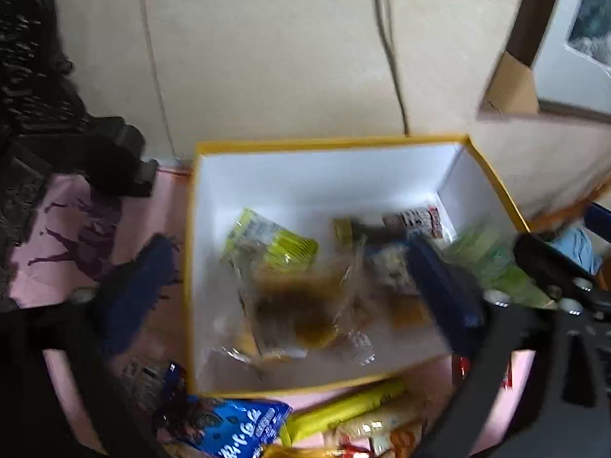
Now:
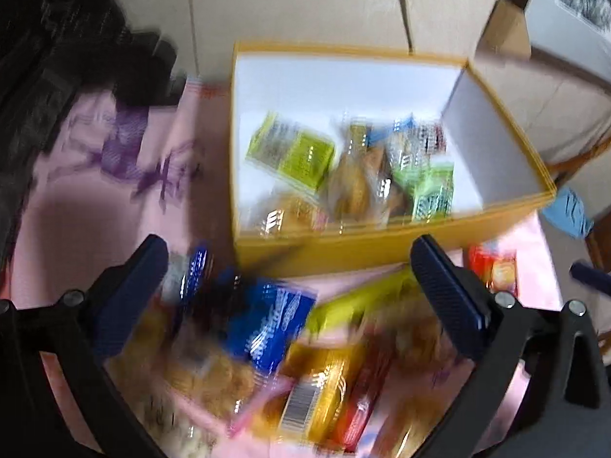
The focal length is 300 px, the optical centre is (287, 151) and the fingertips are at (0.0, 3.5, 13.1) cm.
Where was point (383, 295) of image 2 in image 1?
[360, 407]
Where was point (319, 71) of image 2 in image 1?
[295, 167]
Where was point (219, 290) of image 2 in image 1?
[190, 406]
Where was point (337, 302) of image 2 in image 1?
[312, 415]
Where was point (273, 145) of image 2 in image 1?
[250, 245]
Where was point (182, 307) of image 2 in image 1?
[157, 417]
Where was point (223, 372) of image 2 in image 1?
out of view
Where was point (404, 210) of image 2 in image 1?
[389, 325]
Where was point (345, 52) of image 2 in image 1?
[326, 145]
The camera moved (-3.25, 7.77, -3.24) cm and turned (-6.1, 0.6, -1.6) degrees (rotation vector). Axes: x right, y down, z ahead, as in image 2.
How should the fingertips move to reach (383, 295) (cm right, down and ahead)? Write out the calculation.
Match in image 1: (360, 407)
Lens distortion: too large to triangulate
Estimated depth ≈ 25.2 cm
Right of the camera ≈ 9.2 cm
Down from the camera ≈ 13.7 cm
From the fingertips = (right, down, depth) - fingertips = (9.2, 13.7, 25.2) - (0.0, 3.5, 13.1) = (9.2, 10.2, 12.1) cm
Between the fingers? no
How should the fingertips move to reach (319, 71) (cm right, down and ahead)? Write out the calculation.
Match in image 1: (295, 167)
Lens distortion: small
Without the rotation = (295, 167) rotated by (6.1, -0.6, 1.6) degrees = (292, 135)
Shift in y = 135 - 71 = 64 px
Pixels from centre = 135 - 151 = -16 px
Depth = (focal length * move down - pixels from centre * move ahead) / shift = (300 * 7.77 - (-16) * (-3.24)) / 64 = (2331 - 51.84) / 64 = 2279.16 / 64 = 35.6 cm
Right of the camera ≈ 3.9 cm
Down from the camera ≈ -9.8 cm
From the fingertips = (right, down, depth) - fingertips = (3.9, -9.8, 35.6) - (0.0, 3.5, 13.1) = (3.9, -13.3, 22.5) cm
Between the fingers? no
